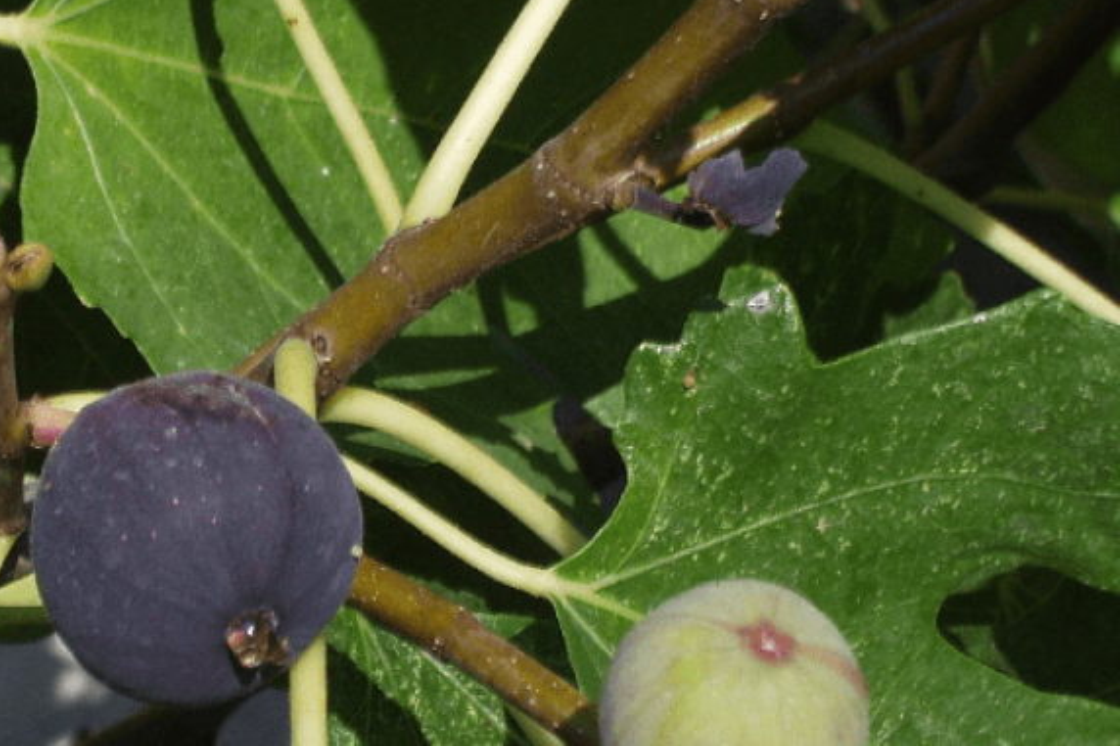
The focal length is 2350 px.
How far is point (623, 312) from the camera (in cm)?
45.5
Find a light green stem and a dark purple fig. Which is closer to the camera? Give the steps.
Light green stem: at (472, 547), depth ~ 36.5 cm
Dark purple fig: at (192, 537), depth ~ 29.7 cm
Compare the depths: 29.7 < 36.5
Closer to the camera: dark purple fig
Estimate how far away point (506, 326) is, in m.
0.451
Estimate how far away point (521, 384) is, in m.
0.449
